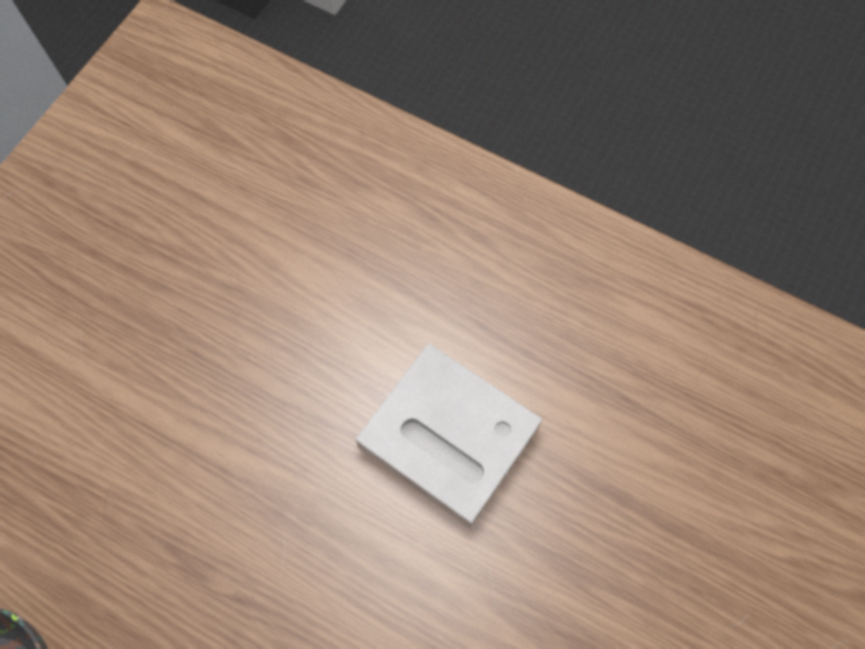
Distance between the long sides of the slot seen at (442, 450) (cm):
1.1
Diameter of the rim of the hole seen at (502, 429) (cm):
0.9
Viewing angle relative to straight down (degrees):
21
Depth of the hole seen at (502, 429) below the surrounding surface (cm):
0.4
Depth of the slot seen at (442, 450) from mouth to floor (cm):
0.9
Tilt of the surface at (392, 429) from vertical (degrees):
90
